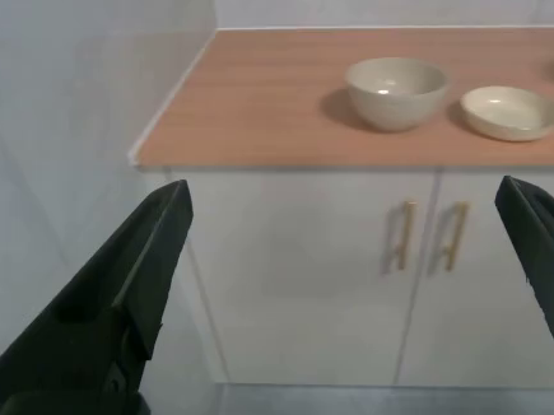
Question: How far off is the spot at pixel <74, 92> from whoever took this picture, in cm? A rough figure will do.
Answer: It's about 46 cm away.

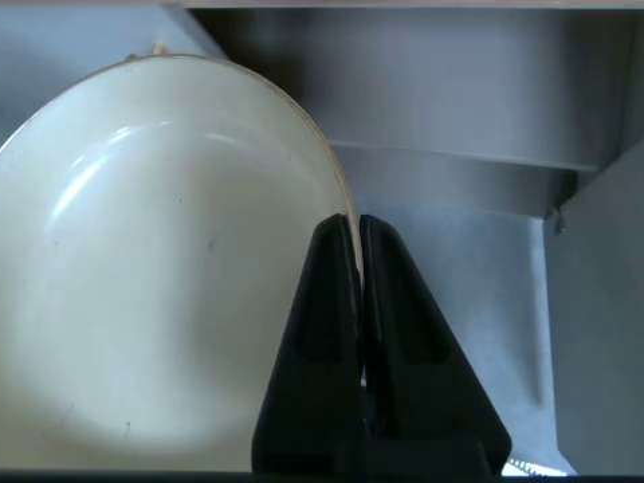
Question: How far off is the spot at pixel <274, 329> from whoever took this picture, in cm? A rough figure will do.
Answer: It's about 15 cm away.

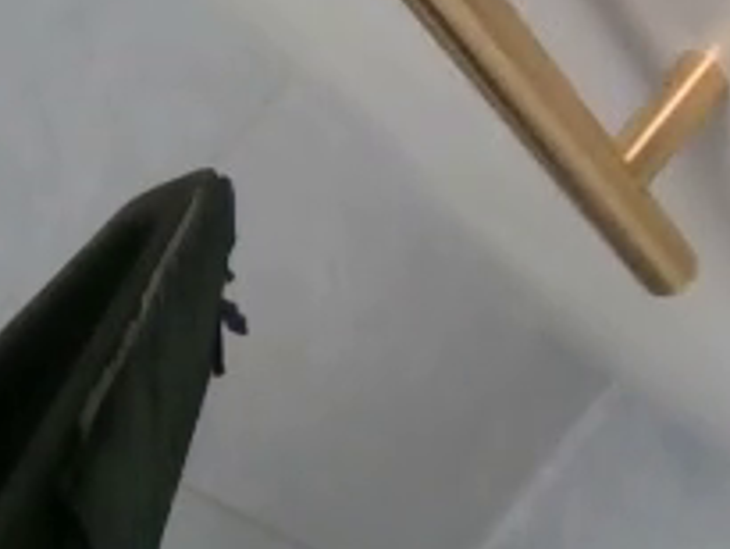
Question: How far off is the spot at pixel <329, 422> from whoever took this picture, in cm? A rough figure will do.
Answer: It's about 68 cm away.

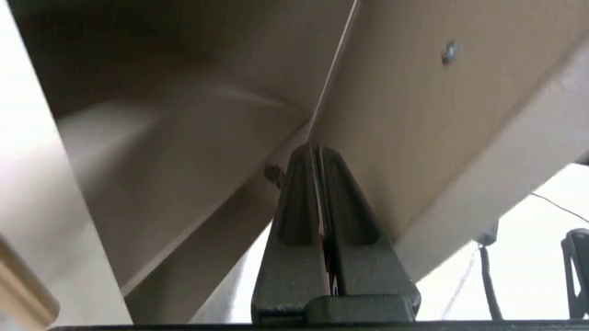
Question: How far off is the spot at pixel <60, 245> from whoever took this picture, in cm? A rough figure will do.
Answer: It's about 13 cm away.

